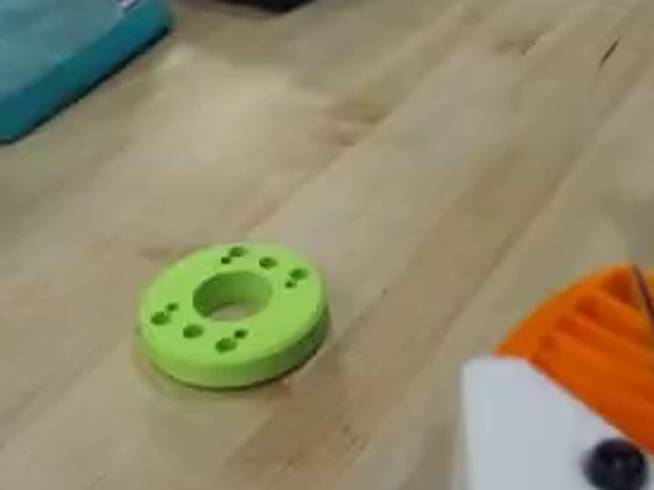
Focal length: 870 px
How far off is the surface at column 177, row 117 from the surface at column 648, row 234? Tell me briefly. About 32.9 centimeters.
camera to the surface at column 70, row 67 longer than camera to the surface at column 281, row 229? Yes
the surface at column 293, row 189 further from lens than the surface at column 462, row 32 No
Which lies at a shorter distance from the camera: the surface at column 648, row 234 or the surface at column 34, row 167? Answer in a sentence. It looks like the surface at column 648, row 234 is nearer.
what is distance of the surface at column 177, row 117 to the camera
Tell me briefly. 61.7 centimeters from the camera.
Quick check: how far is the surface at column 462, row 32 from the surface at column 34, row 167? Tell me briefly. ~34.5 centimeters
The surface at column 281, row 229 to the surface at column 293, row 189, how far? Tell me briefly. Around 4.2 centimeters, point to point.
